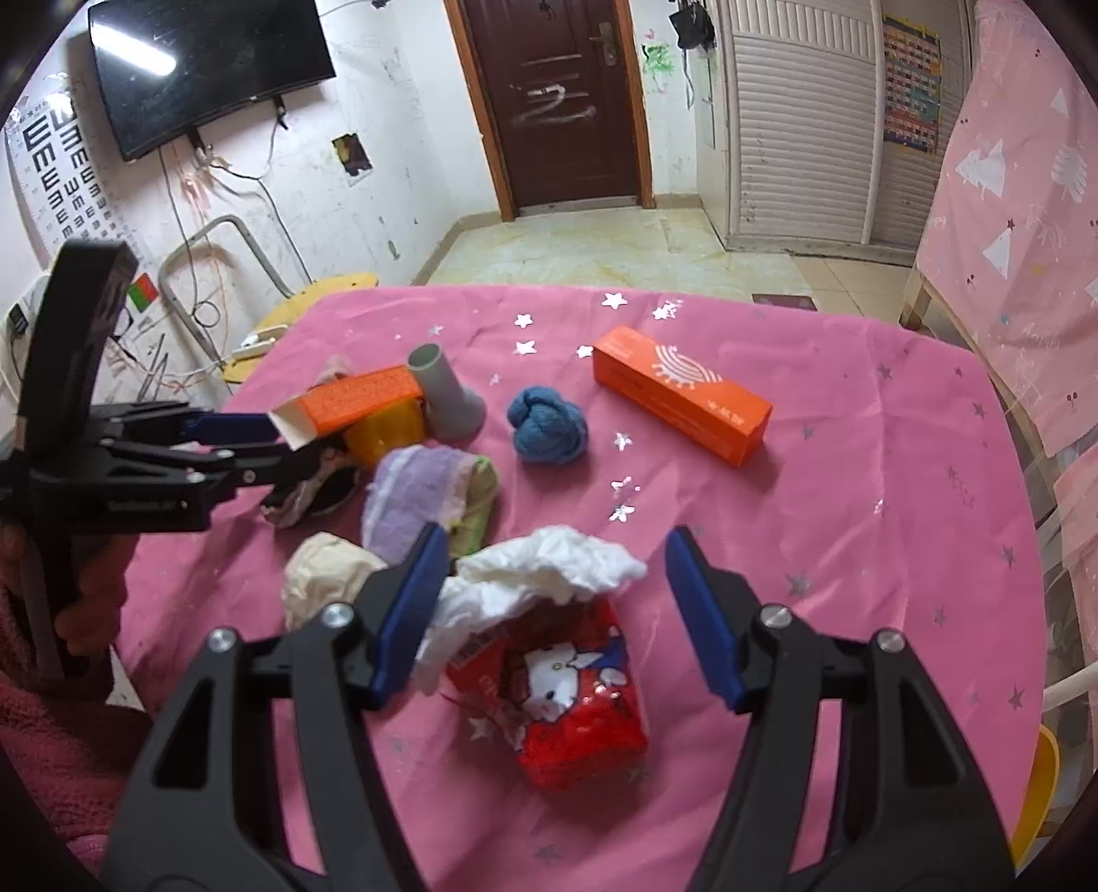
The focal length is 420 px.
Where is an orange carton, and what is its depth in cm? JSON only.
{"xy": [722, 416], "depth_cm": 16.8}
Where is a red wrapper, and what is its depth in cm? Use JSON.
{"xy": [550, 673], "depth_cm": 11.1}
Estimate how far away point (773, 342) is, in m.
0.222
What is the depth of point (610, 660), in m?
0.112
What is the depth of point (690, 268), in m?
1.675
